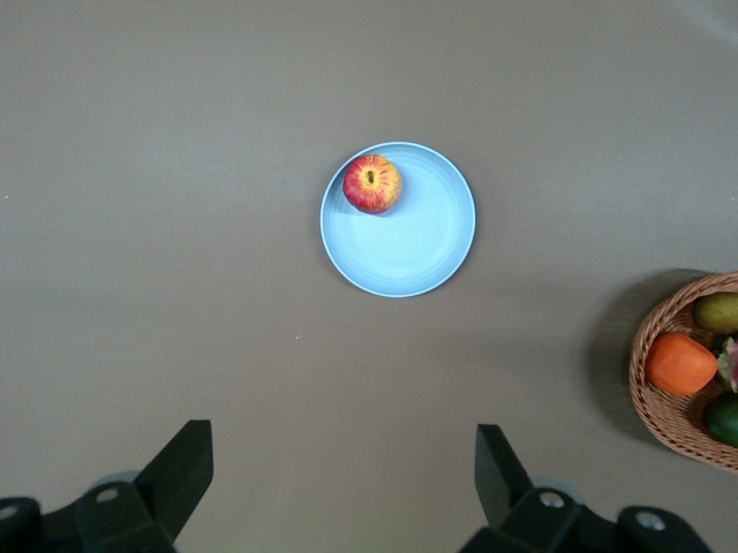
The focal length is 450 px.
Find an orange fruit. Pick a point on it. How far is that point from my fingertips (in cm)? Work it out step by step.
Where the fingertips would meet: at (344, 450), depth ≈ 16.4 cm
Orange fruit: at (680, 365), depth ≈ 52.9 cm
Forward = object depth - fingertip depth = 52.9 - 16.4 = 36.5 cm
Right of the fingertips ≈ 37.8 cm
Down from the fingertips ≈ 3.9 cm
Straight-line distance = √(forward² + right² + down²) = √(36.5² + 37.8² + 3.9²) = 52.7 cm
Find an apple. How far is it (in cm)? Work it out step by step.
Position in the image: (373, 181)
Opposite edges: (364, 212), (380, 156)
Apparent size = √((380 - 364)² + (212 - 156)²) = 58 px
Physical size ≈ 7.0 cm
Distance = focal length × physical size / apparent size = 450 × 7.0 / 58 = 54.3 cm
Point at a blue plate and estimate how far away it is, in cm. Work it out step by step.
Position in the image: (400, 252)
Opposite edges: (397, 142), (397, 296)
Apparent size = 296 - 142 = 154 px
Physical size ≈ 19.9 cm
Distance = focal length × physical size / apparent size = 450 × 19.9 / 154 = 58.1 cm
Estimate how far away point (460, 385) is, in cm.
62.9
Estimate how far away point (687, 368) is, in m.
0.527
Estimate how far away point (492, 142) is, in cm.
58.0
